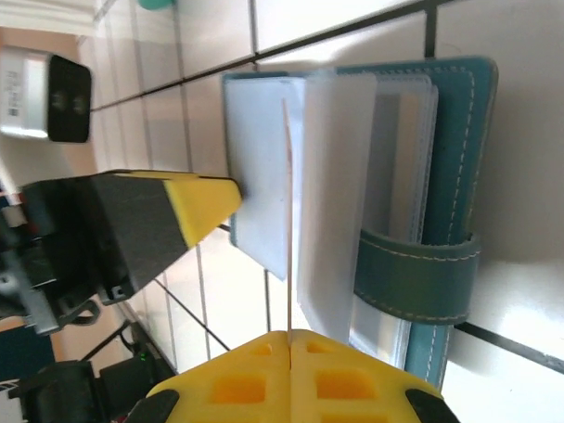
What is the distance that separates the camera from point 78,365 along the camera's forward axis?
0.417 m

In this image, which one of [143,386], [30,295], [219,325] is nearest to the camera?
[30,295]

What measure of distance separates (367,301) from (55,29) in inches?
19.94

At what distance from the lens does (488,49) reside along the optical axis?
0.324ft

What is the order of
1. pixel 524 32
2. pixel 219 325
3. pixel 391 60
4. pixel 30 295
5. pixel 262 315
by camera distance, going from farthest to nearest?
pixel 219 325
pixel 262 315
pixel 30 295
pixel 391 60
pixel 524 32

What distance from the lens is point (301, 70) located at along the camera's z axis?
0.161m

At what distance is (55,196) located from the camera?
165 millimetres

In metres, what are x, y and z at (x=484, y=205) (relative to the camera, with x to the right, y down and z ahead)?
(0.059, -0.002, 0.106)

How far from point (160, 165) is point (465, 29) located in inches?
11.32

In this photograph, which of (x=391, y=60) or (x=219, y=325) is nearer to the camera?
(x=391, y=60)

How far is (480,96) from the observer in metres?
0.086

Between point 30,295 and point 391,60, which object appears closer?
point 391,60

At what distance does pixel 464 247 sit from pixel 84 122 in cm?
20.6

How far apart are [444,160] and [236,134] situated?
0.119 metres

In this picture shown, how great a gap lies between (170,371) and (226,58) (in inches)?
14.62

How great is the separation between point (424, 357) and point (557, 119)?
0.075m

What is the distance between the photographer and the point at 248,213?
0.194 metres

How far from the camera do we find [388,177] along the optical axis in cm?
10.6

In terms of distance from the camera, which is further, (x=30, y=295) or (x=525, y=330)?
(x=30, y=295)

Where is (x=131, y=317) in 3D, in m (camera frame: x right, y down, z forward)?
(-0.241, 0.170, 0.581)

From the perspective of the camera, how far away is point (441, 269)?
0.090 metres

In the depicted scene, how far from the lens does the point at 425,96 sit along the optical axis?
0.305ft

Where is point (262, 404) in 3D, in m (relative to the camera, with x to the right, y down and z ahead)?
(-0.003, 0.031, 0.059)
